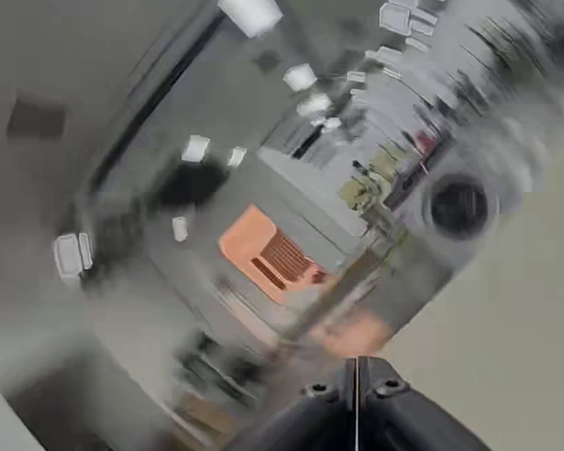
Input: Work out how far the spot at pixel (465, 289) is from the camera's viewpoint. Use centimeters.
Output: approx. 97.6 cm
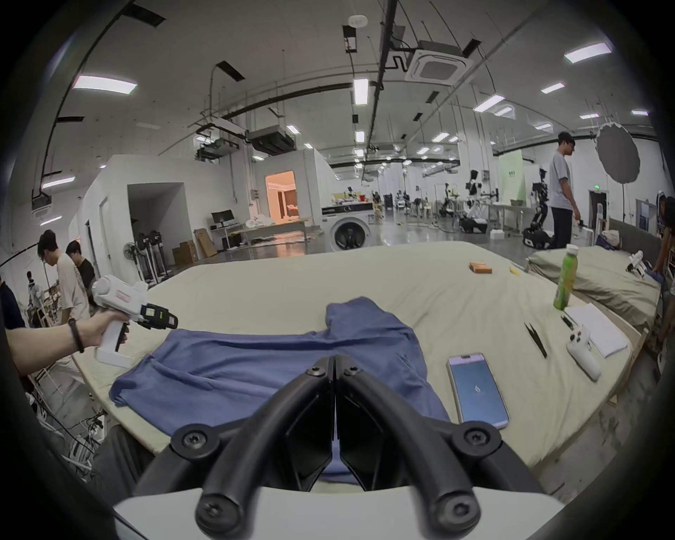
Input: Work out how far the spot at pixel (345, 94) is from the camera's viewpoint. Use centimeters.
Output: approx. 542.7 cm
